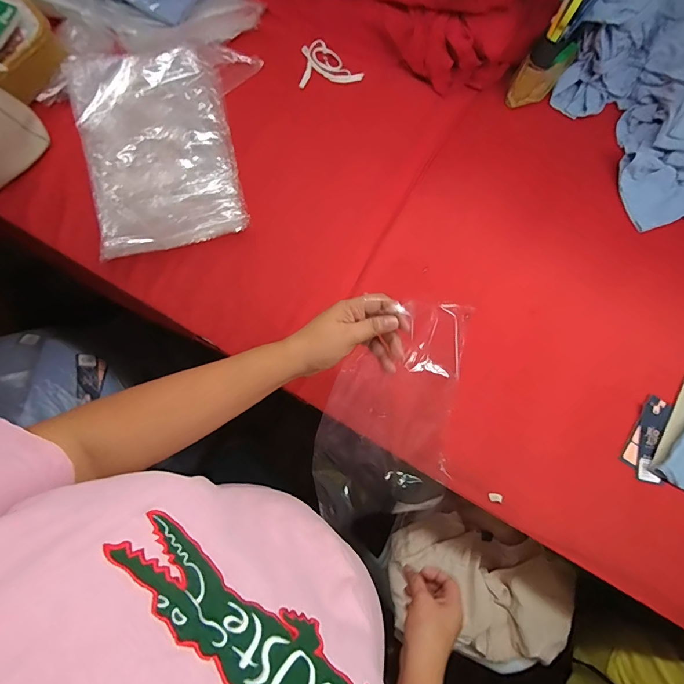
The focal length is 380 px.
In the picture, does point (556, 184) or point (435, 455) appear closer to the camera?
point (435, 455)

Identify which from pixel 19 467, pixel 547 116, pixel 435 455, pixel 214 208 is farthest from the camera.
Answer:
pixel 547 116

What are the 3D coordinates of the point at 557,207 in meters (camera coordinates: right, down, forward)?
(0.385, -0.240, 0.671)

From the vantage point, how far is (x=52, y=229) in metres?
0.656

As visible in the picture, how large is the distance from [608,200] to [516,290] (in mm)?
259

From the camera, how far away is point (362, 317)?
43.9 cm

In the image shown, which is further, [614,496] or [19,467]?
[614,496]

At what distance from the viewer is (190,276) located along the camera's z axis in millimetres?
623

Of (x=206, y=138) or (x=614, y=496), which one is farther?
(x=206, y=138)

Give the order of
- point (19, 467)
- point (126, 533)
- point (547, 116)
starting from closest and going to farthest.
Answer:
point (126, 533), point (19, 467), point (547, 116)

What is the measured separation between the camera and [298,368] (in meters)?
0.421

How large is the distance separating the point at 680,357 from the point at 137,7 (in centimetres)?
111.9

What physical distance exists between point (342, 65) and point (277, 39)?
0.445 ft

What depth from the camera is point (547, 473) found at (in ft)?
1.933

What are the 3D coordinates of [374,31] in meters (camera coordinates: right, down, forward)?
(0.060, -0.567, 0.686)

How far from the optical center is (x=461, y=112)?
2.315 feet

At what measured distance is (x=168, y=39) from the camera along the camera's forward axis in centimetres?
68.6

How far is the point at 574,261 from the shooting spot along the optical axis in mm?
633

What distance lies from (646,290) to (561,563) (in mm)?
519

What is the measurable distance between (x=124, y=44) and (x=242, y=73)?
0.698 feet

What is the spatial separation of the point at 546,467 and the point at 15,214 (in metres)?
0.981

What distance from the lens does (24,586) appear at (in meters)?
0.181

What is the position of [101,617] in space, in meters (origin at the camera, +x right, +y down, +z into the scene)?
(-0.118, 0.135, 0.184)
